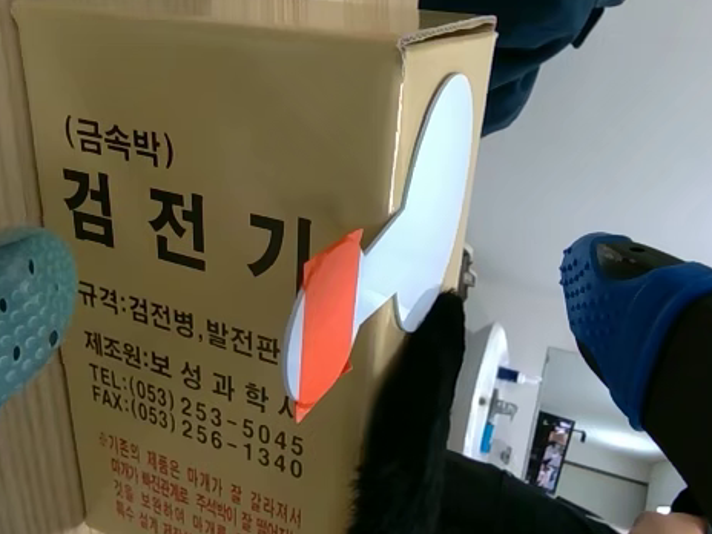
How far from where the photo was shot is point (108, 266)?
16.3cm

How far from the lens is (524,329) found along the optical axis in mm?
2467

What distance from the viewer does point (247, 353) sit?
0.505 feet

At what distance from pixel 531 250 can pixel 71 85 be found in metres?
2.06

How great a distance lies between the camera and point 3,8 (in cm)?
14.3

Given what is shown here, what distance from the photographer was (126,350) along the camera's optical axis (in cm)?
17.3

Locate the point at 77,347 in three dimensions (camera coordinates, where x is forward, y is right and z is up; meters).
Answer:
(0.181, -0.083, -0.024)

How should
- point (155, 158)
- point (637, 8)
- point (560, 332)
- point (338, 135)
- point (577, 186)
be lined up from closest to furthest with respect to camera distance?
1. point (338, 135)
2. point (155, 158)
3. point (637, 8)
4. point (577, 186)
5. point (560, 332)

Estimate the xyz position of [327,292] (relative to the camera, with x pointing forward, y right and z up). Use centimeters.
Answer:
(10.1, -0.5, -0.4)

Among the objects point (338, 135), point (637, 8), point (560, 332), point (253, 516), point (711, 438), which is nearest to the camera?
point (711, 438)

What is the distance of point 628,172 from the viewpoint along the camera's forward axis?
1.49 metres

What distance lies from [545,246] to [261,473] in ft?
6.46

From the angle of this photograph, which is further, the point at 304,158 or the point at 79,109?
the point at 79,109

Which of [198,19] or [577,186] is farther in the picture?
[577,186]

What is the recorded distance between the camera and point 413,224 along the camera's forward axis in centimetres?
14.0

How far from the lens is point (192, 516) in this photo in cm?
18.8

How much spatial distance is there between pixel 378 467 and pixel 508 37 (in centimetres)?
44.3

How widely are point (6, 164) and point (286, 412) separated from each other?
9.6 centimetres

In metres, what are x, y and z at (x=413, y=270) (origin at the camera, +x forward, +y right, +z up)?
(0.150, 0.014, -0.001)

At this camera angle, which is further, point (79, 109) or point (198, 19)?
point (79, 109)

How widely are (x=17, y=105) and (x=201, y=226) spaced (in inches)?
2.34

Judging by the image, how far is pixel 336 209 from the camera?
0.420ft

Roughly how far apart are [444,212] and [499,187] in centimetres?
165.9
